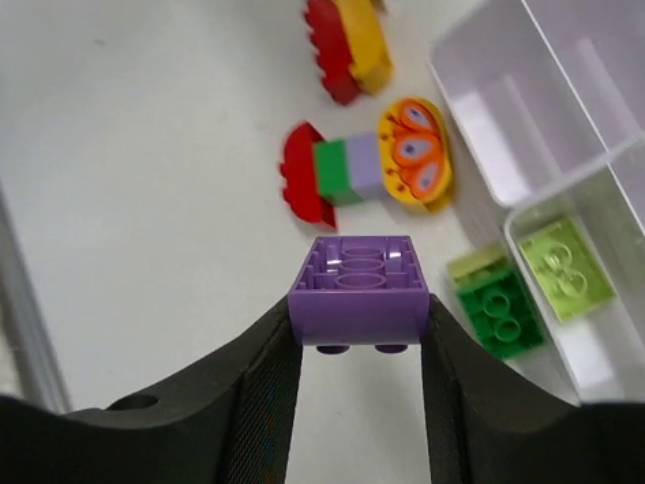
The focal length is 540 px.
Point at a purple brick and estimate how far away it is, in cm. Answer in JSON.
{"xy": [359, 293], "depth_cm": 11.9}
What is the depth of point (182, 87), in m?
0.380
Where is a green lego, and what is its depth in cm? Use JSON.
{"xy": [332, 158], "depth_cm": 31.1}
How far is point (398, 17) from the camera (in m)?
0.351
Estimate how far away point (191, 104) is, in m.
0.376
